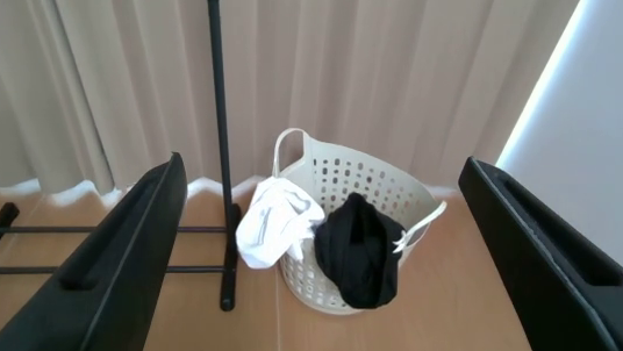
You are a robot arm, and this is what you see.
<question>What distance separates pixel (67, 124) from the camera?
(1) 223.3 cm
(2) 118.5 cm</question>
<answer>2</answer>
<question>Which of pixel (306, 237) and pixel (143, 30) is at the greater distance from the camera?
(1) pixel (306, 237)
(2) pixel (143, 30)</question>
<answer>2</answer>
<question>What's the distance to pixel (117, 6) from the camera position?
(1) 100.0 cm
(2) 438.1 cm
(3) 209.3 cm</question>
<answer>1</answer>
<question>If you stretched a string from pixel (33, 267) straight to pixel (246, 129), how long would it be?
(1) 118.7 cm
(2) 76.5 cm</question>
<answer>2</answer>
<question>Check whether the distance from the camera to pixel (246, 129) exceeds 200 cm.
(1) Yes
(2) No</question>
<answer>2</answer>
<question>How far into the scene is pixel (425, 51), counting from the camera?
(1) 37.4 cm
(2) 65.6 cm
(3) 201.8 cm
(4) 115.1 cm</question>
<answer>4</answer>
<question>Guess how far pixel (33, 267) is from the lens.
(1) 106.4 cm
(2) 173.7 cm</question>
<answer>1</answer>
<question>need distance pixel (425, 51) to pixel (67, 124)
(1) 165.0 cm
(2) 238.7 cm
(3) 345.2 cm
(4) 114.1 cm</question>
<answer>4</answer>
